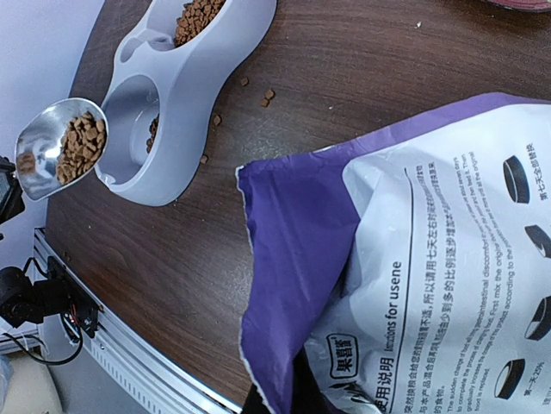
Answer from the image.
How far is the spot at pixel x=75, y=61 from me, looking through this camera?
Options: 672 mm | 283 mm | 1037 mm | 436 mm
436 mm
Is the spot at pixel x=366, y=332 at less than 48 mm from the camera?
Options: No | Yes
No
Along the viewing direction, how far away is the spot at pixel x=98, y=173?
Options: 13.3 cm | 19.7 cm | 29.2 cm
29.2 cm
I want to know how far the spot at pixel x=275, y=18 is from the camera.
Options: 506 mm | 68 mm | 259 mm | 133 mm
259 mm
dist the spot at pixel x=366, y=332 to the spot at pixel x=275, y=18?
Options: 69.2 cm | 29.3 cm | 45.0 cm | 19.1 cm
29.3 cm
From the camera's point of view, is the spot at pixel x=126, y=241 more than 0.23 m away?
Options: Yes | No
Yes
